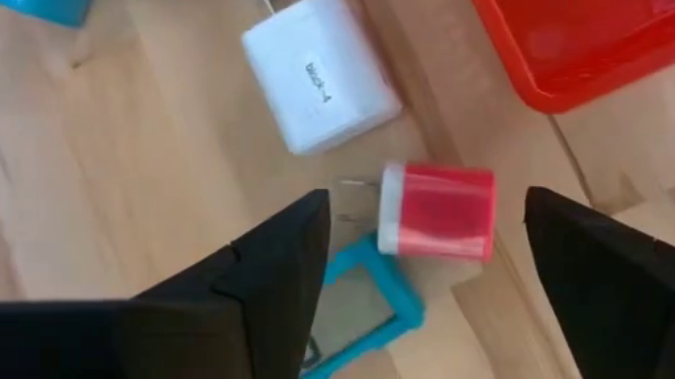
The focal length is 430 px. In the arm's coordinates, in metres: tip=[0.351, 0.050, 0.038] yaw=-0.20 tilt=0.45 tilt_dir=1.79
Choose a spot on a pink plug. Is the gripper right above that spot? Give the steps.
Pink plug: at (436, 211)
Spot straight below the gripper: (445, 201)
Gap right in the picture ≈ -0.004 m
Gap up in the picture ≈ -0.003 m
Picture right, in the arm's axes = (cos(yaw), sin(yaw)) = (cos(-0.20), sin(-0.20)) = (0.980, -0.199)
Picture up, in the arm's axes = (-sin(yaw), cos(yaw)) = (0.199, 0.980)
Move = gap right * picture right + gap up * picture up = -0.004 * (0.980, -0.199) + (-0.003) * (0.199, 0.980) = (-0.005, -0.002) m
New position = tip + move = (0.351, 0.050) + (-0.005, -0.002) = (0.346, 0.048) m
Length of the move = sqrt((-0.005)^2 + (-0.002)^2) = 0.005 m
Lined up (within 0.02 m)? 0.005 < 0.02, so yes
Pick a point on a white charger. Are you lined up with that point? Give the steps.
White charger: at (321, 87)
Spot straight below the gripper: (445, 201)
Gap right in the picture ≈ -0.039 m
Gap up in the picture ≈ 0.036 m
Picture right, in the arm's axes = (cos(yaw), sin(yaw)) = (cos(-0.20), sin(-0.20)) = (0.980, -0.199)
Picture up, in the arm's axes = (-sin(yaw), cos(yaw)) = (0.199, 0.980)
Move = gap right * picture right + gap up * picture up = -0.039 * (0.980, -0.199) + 0.036 * (0.199, 0.980) = (-0.031, 0.043) m
New position = tip + move = (0.351, 0.050) + (-0.031, 0.043) = (0.320, 0.093) m
Length of the move = sqrt((-0.031)^2 + 0.043^2) = 0.053 m
Lined up (within 0.02 m)? 0.053 >= 0.02, so no
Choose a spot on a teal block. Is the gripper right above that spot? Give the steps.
Teal block: at (357, 313)
Spot straight below the gripper: (445, 201)
Gap right in the picture ≈ -0.032 m
Gap up in the picture ≈ -0.040 m
Picture right, in the arm's axes = (cos(yaw), sin(yaw)) = (cos(-0.20), sin(-0.20)) = (0.980, -0.199)
Picture up, in the arm's axes = (-sin(yaw), cos(yaw)) = (0.199, 0.980)
Move = gap right * picture right + gap up * picture up = -0.032 * (0.980, -0.199) + (-0.040) * (0.199, 0.980) = (-0.039, -0.033) m
New position = tip + move = (0.351, 0.050) + (-0.039, -0.033) = (0.312, 0.017) m
Length of the move = sqrt((-0.039)^2 + (-0.033)^2) = 0.051 m
Lined up (within 0.02 m)? 0.051 >= 0.02, so no
